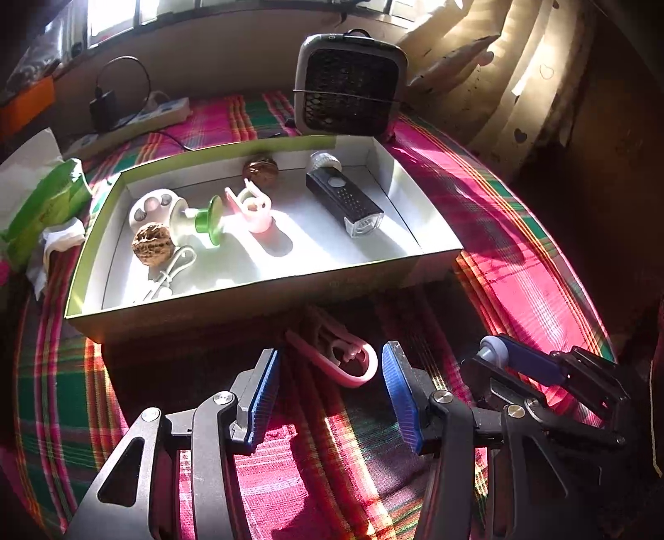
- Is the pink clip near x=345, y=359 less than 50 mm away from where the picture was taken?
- No.
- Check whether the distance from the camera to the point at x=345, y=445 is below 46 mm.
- No.
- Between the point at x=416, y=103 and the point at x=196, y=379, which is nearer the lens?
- That's the point at x=196, y=379.
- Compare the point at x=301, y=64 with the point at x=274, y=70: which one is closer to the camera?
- The point at x=301, y=64 is in front.
